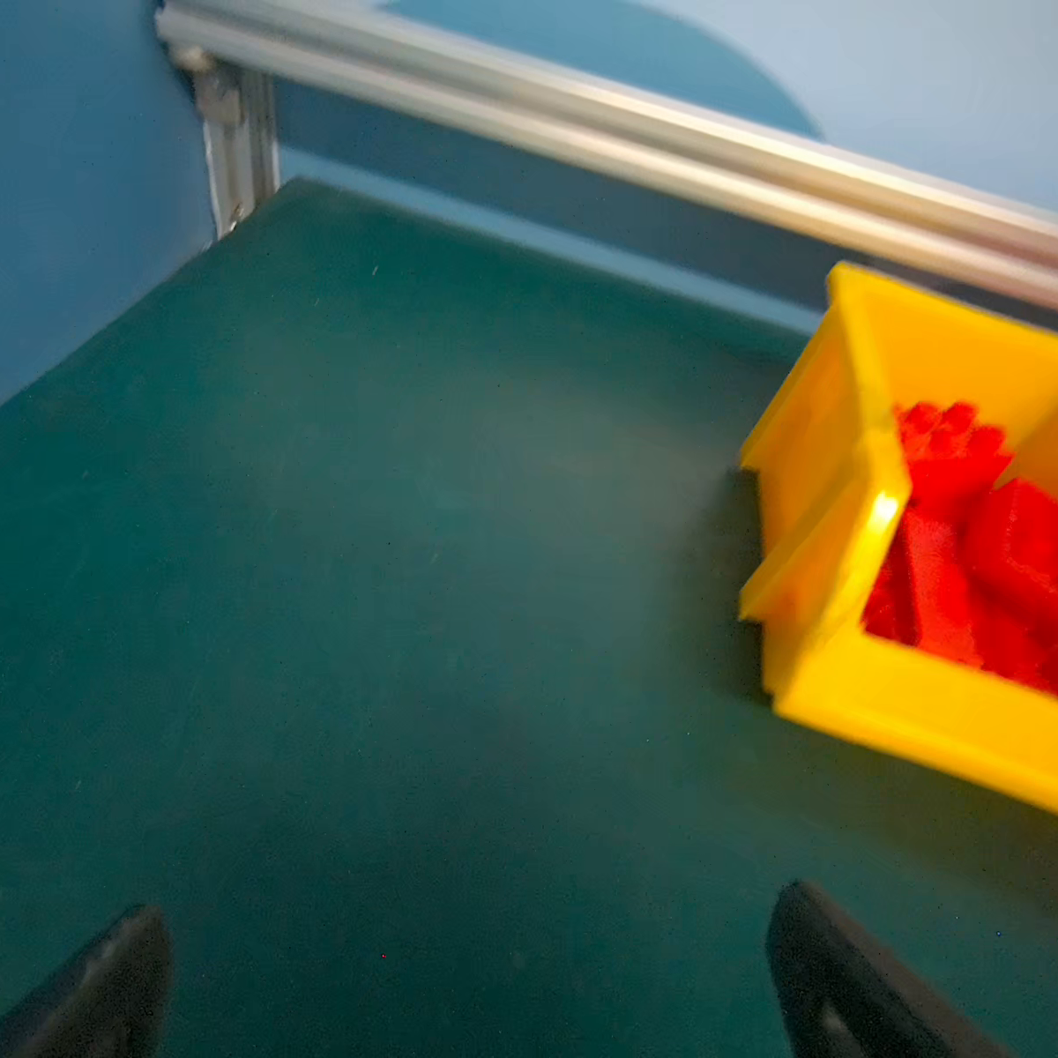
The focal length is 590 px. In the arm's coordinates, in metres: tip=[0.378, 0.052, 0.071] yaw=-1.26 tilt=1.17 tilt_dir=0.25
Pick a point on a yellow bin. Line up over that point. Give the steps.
Yellow bin: at (1049, 391)
Where the gripper would land: (413, 963)
Offset right in the picture ≈ 0.253 m
Offset up in the picture ≈ 0.187 m
Picture right, in the arm's axes = (cos(yaw), sin(yaw)) = (cos(-1.26), sin(-1.26)) = (0.306, -0.952)
Picture up, in the arm's axes = (-sin(yaw), cos(yaw)) = (0.952, 0.306)
Move = offset right × picture right + offset up × picture up = 0.253 × (0.306, -0.952) + 0.187 × (0.952, 0.306) = (0.255, -0.184) m
Target = tip + move = (0.378, 0.052) + (0.255, -0.184) = (0.633, -0.132) m
Length of the move = √(0.255² + (-0.184)²) = 0.314 m
Already lined up (within 0.02 m)? 0.314 ≥ 0.02, so no
